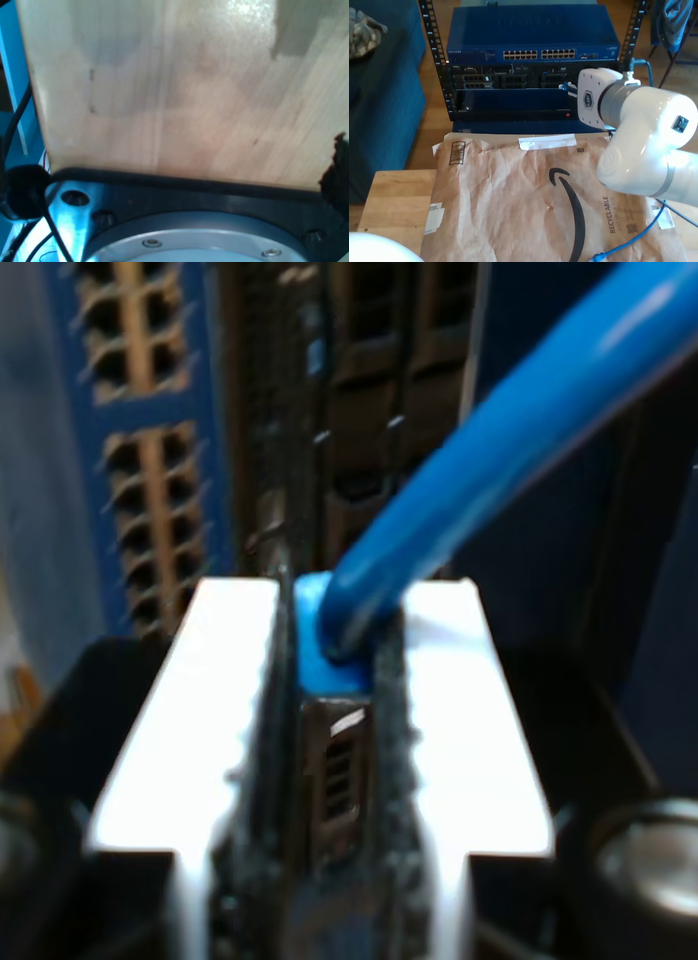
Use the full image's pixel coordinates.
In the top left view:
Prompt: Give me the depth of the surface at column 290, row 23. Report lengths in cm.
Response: 9.4 cm

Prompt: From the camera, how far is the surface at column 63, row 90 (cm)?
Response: 11.0 cm

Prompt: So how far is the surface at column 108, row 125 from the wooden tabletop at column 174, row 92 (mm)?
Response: 28 mm

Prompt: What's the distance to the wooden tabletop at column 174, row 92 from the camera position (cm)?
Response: 11.0 cm

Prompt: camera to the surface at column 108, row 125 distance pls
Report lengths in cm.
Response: 12.0 cm

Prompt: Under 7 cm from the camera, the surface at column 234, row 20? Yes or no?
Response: no

